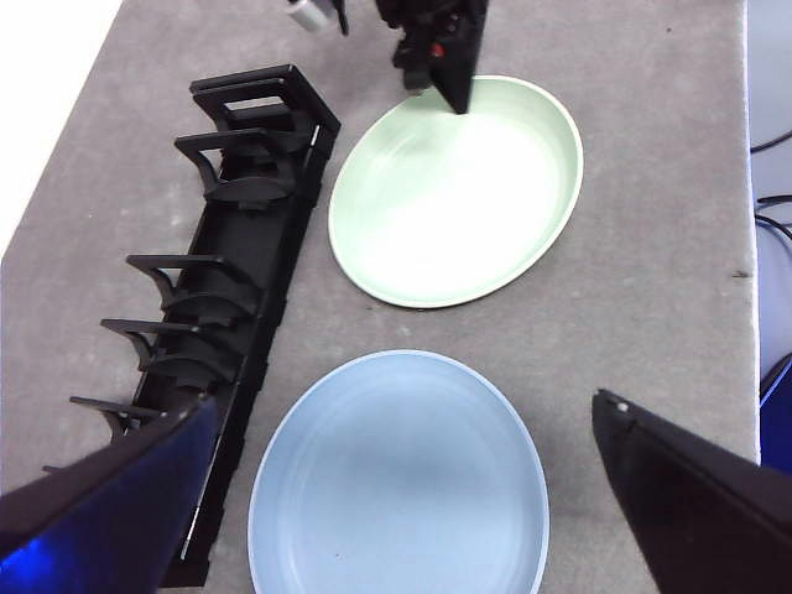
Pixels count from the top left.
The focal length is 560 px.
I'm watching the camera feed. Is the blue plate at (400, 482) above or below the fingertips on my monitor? In the shot, the blue plate at (400, 482) is below the fingertips.
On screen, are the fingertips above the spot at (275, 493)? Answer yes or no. Yes.
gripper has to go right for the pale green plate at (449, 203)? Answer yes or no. Yes
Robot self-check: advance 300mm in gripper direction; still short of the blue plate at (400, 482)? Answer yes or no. No
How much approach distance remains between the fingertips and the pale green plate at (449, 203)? About 0.326m, forward only.
